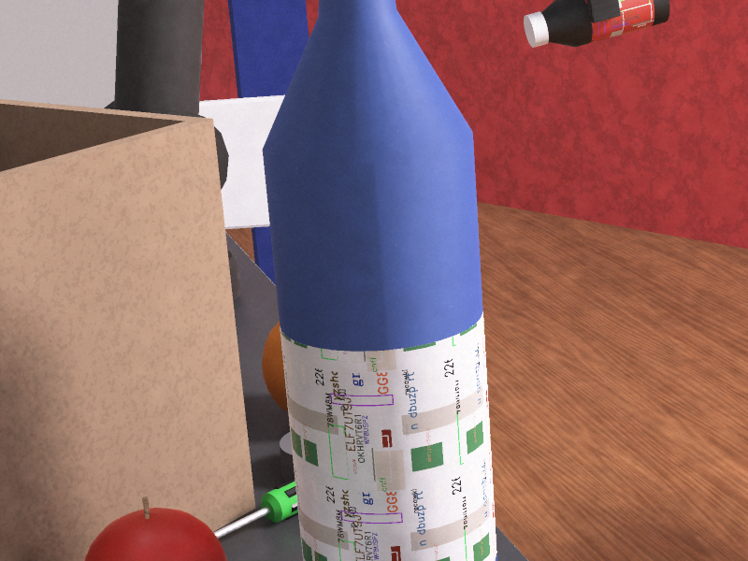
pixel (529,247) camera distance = 4.44 m
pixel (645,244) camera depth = 4.37 m
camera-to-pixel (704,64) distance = 4.20 m
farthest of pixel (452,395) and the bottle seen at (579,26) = The bottle seen at (579,26)
